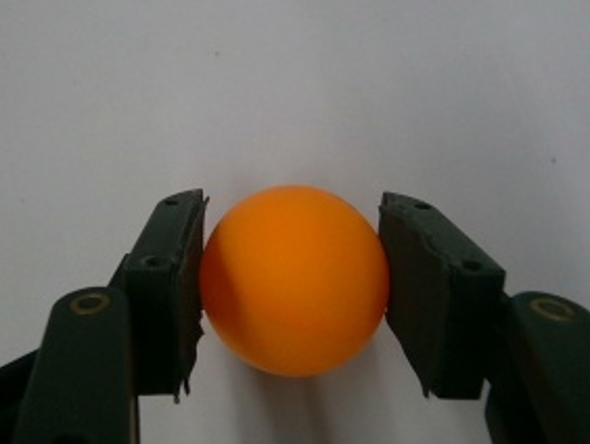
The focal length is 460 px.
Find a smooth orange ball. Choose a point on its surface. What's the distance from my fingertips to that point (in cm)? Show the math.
Where the fingertips would meet: pixel (282, 219), depth ≈ 11.2 cm
Smooth orange ball: pixel (293, 264), depth ≈ 7.1 cm
Forward = object depth - fingertip depth = 7.1 - 11.2 = -4.1 cm
Right of the fingertips ≈ -0.1 cm
Down from the fingertips ≈ 0.5 cm
Total distance = √(forward² + right² + down²) = √((-4.1)² + (-0.1)² + 0.5²) = 4.1 cm
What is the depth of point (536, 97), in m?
0.133
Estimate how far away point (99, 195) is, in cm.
13.3
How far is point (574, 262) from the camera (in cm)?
11.8
